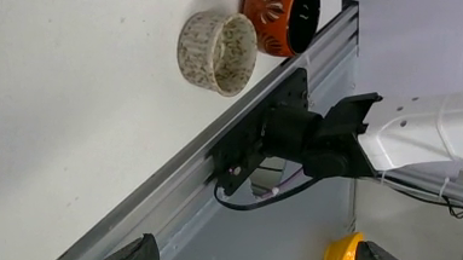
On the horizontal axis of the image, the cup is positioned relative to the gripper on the left.
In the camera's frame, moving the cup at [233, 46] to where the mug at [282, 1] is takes 4.6 centimetres right, 3.9 centimetres up and 1.1 centimetres back.
